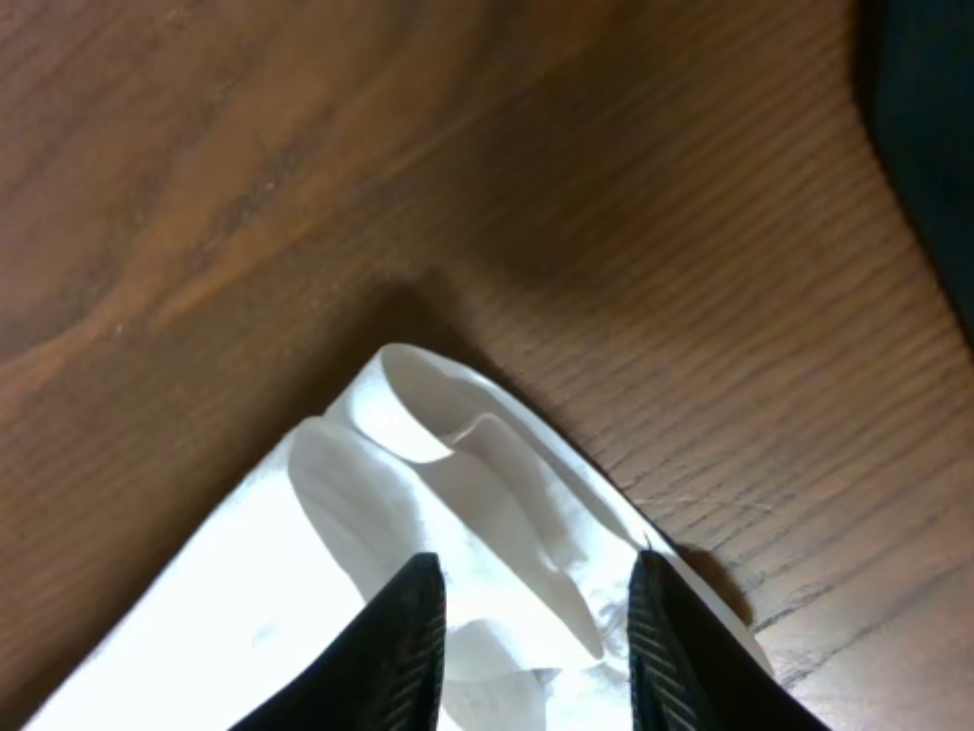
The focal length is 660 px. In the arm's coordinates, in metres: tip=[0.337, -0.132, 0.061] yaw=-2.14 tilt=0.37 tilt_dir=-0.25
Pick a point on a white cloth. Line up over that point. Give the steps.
White cloth: pixel (546, 565)
Spot straight below the gripper: (573, 478)
Gap right in the image ≈ -0.006 m
Gap up in the image ≈ -0.020 m
Image right, in the arm's axes = (cos(yaw), sin(yaw)) = (cos(-2.14), sin(-2.14)) = (-0.539, -0.842)
Image up, in the arm's axes = (-sin(yaw), cos(yaw)) = (0.842, -0.539)
Move = gap right * image right + gap up * image up = -0.006 * (-0.539, -0.842) + (-0.020) * (0.842, -0.539) = (-0.014, 0.016) m
Target = tip + move = (0.337, -0.132) + (-0.014, 0.016) = (0.323, -0.116) m
Distance to move = sqrt((-0.014)^2 + 0.016^2) = 0.021 m
Lined up before the move (within 0.02 m)? 0.021 >= 0.02, so no
